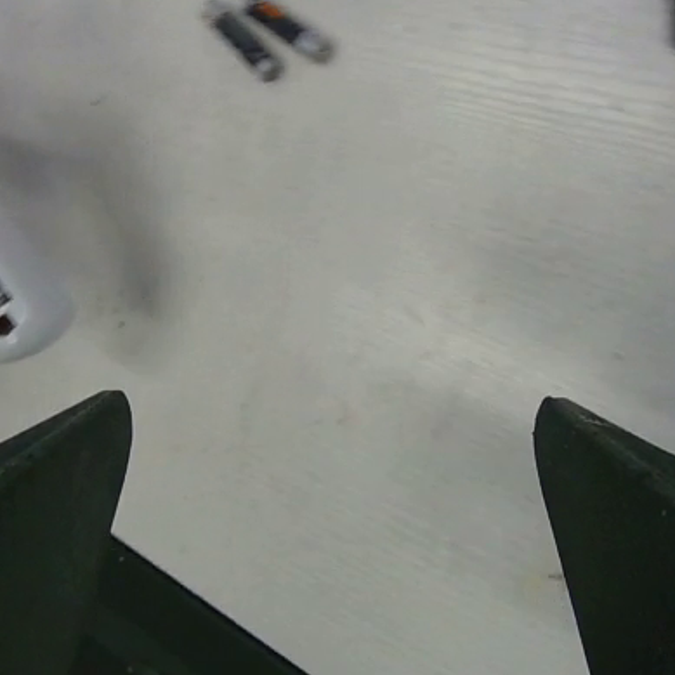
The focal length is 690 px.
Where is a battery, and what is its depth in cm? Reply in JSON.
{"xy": [309, 42], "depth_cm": 25.7}
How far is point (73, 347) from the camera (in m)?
0.361
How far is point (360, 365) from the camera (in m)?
0.276
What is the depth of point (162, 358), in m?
0.330
